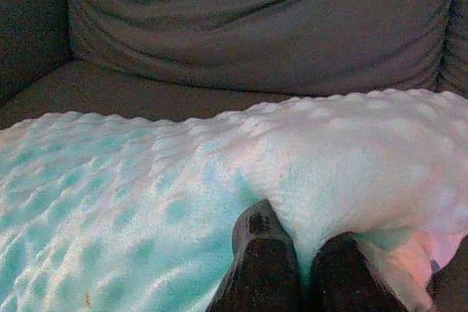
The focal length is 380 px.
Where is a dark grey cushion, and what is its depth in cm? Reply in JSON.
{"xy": [275, 32], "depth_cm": 41.9}
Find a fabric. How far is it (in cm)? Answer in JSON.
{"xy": [14, 13], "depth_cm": 45.1}
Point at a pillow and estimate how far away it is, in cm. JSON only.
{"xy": [98, 218], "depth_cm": 13.8}
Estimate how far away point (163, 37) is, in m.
0.443
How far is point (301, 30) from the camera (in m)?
0.415
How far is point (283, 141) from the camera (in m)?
0.101
